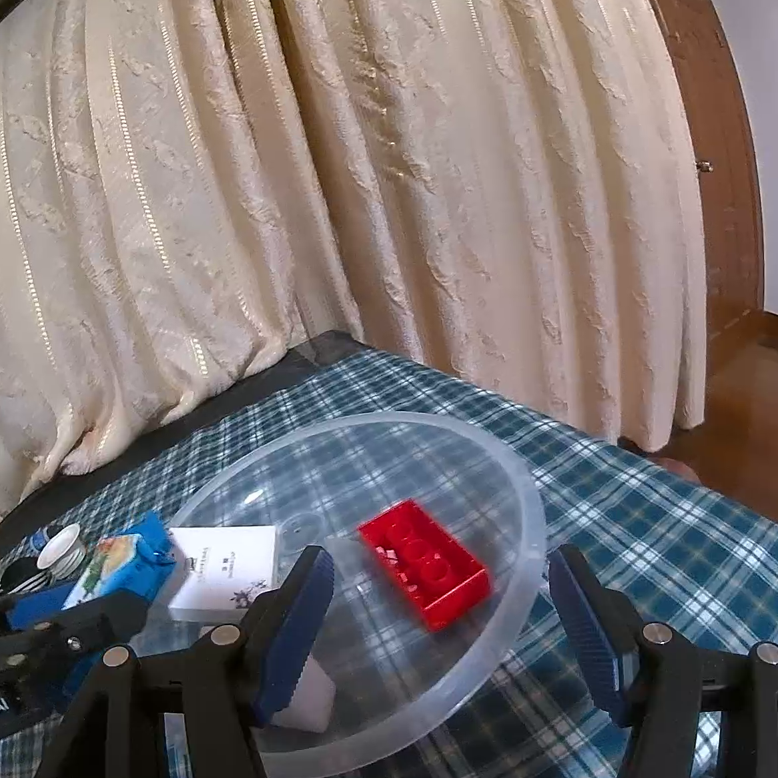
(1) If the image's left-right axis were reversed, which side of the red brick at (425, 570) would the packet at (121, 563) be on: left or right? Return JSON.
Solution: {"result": "right"}
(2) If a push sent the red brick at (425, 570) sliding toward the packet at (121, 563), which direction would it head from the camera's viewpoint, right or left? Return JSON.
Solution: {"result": "left"}
